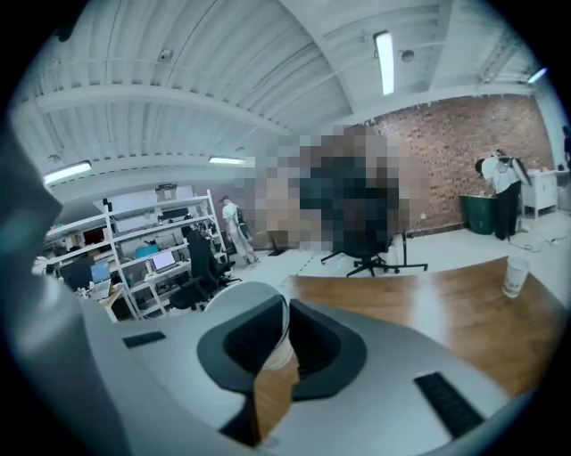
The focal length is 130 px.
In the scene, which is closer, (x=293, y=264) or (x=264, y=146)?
(x=293, y=264)

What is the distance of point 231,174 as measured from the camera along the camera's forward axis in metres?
3.69

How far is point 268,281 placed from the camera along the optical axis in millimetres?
2209

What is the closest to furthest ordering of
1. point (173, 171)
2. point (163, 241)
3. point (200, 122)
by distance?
point (200, 122) → point (173, 171) → point (163, 241)

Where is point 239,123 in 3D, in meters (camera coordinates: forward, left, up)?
(2.094, 0.844, 1.919)

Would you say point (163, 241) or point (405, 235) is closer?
point (405, 235)

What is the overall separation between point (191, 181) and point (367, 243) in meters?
3.83

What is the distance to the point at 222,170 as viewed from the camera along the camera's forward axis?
11.306ft

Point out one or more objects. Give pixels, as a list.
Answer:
- person [497,178]
- small cup [516,275]

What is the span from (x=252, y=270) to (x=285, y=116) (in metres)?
3.37

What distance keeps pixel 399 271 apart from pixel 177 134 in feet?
13.04

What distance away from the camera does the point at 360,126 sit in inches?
83.22

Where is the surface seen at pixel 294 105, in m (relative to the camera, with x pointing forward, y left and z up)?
(1.988, -0.187, 2.216)

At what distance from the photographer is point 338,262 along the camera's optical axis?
7.227 ft

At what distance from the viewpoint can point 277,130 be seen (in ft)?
7.99

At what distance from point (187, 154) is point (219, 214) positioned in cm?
270.8

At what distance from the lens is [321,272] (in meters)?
2.03

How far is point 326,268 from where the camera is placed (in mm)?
2126
